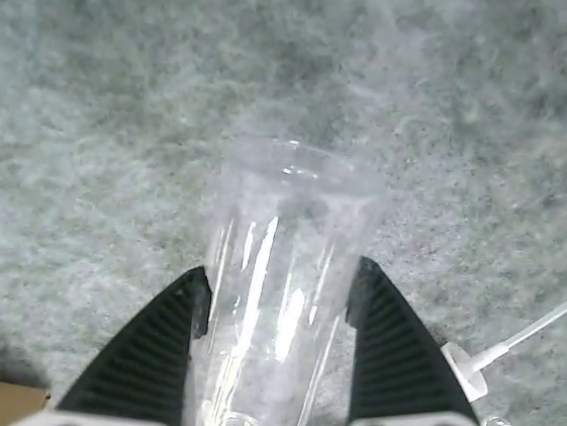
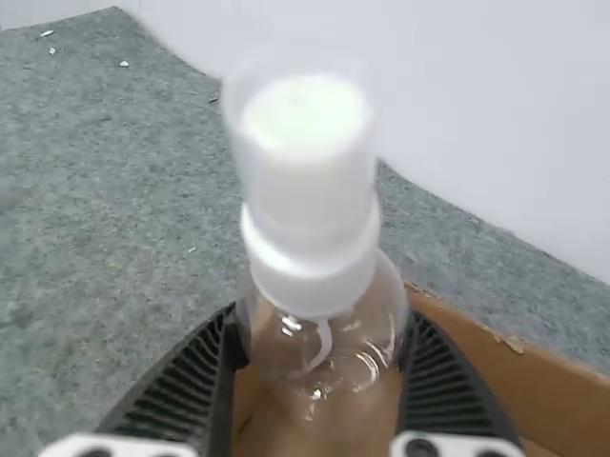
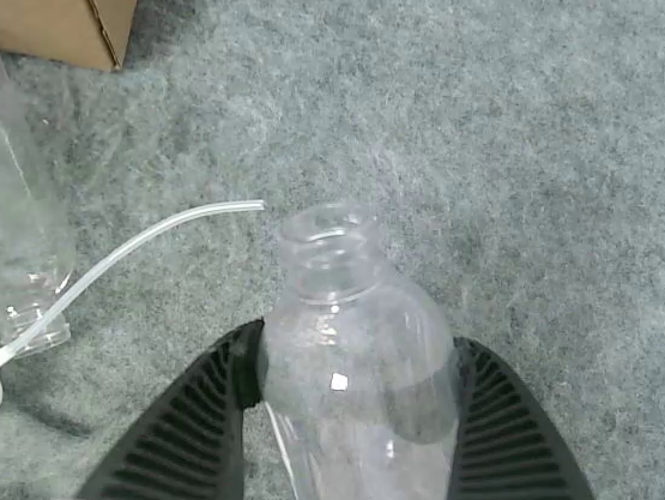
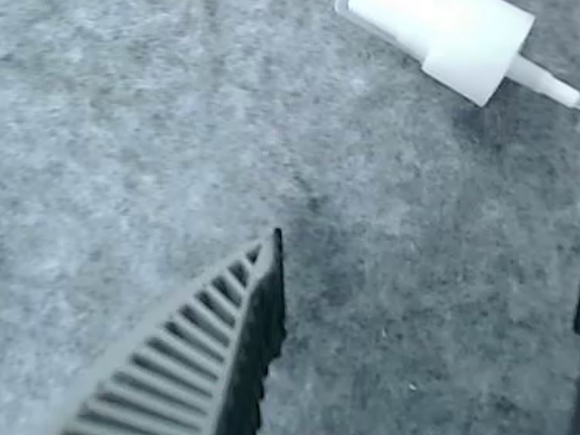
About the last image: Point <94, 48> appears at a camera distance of 15.1 centimetres.
